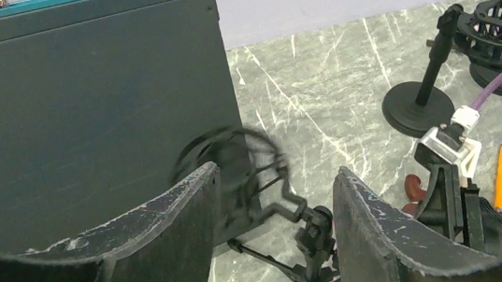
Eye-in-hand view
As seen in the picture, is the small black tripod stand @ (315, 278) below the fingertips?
yes

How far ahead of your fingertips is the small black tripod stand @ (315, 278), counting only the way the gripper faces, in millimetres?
around 45 mm

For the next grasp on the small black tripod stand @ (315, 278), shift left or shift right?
right

